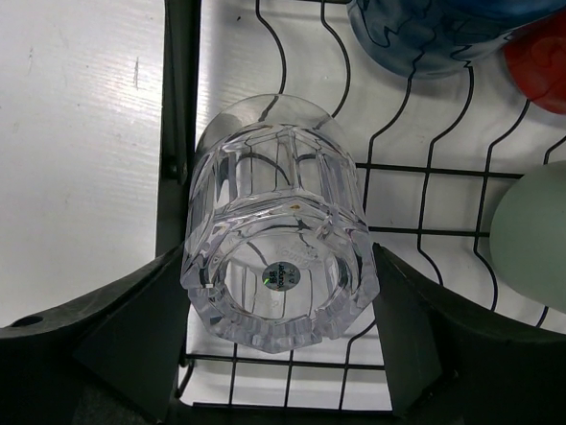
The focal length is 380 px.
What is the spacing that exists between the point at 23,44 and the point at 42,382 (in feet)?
0.80

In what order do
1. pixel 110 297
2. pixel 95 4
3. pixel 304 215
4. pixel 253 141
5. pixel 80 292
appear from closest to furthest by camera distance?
pixel 110 297 < pixel 304 215 < pixel 253 141 < pixel 95 4 < pixel 80 292

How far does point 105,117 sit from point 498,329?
9.50 inches

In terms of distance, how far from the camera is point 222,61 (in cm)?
23.0

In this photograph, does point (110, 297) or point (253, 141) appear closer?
point (110, 297)

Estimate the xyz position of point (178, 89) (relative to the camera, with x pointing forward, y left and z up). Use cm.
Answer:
(16.5, 4.5, 5.4)

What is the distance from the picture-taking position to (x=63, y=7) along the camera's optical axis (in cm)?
22.7

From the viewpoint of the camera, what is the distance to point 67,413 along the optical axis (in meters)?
0.07

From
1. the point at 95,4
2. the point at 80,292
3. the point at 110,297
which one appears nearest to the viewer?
the point at 110,297

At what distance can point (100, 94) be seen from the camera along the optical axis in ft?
0.77

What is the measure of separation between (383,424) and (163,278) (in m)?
0.19

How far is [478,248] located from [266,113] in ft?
0.55

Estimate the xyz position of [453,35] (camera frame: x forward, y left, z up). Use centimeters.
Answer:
(14.8, -6.9, 7.2)

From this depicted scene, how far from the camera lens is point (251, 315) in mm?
130

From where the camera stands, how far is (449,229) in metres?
0.24

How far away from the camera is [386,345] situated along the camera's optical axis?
12.4 centimetres

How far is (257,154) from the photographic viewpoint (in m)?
0.14

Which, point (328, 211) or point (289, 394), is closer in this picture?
point (328, 211)

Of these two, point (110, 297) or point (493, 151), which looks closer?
point (110, 297)

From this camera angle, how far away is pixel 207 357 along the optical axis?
25.7cm

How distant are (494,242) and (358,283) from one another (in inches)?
5.36

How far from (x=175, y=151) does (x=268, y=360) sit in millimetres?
157

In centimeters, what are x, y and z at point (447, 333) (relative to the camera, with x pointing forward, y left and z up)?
(7.3, -3.2, -2.4)
